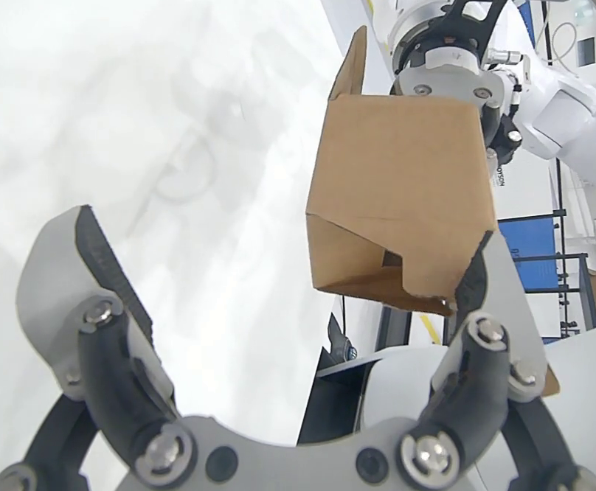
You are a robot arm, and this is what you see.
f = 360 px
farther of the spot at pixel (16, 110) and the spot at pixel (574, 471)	the spot at pixel (16, 110)
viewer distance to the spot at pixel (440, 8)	25 cm
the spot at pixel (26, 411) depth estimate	20 cm
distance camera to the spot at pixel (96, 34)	24 cm
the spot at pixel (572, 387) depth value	42 cm
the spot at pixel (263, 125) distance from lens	42 cm
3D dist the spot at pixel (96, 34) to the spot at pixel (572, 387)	60 cm
